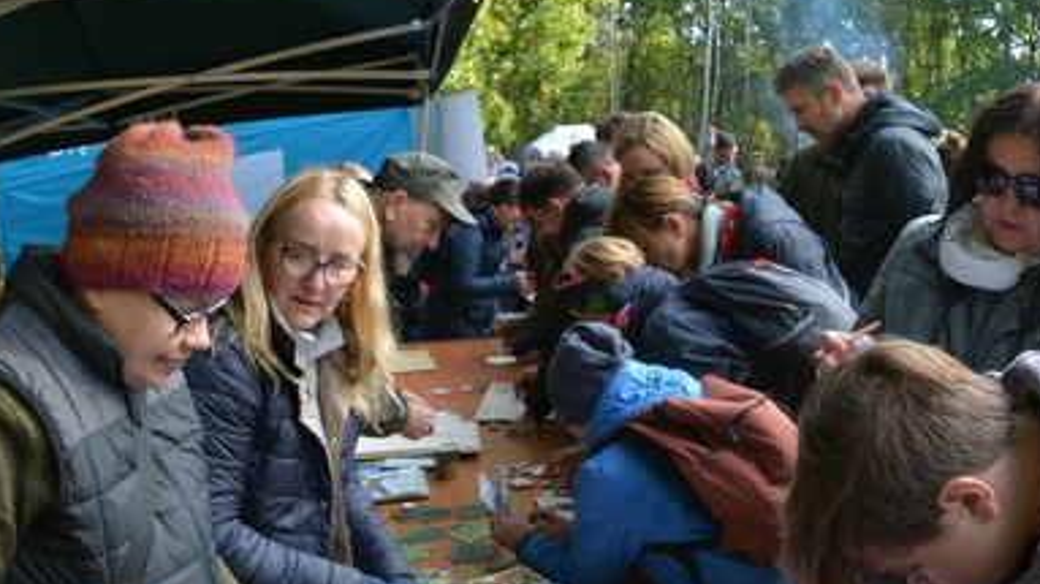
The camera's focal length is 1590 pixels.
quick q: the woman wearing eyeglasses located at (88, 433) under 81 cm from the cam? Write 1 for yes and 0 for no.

0

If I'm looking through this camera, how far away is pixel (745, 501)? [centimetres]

Depth: 249.9 cm.

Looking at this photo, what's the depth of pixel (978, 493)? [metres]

I'd say 1.709 m.

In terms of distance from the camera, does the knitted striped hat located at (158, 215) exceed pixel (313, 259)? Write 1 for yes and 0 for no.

0

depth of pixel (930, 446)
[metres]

1.709 m or so.

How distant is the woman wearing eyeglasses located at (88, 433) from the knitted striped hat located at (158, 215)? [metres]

They're about 0.260 m apart.

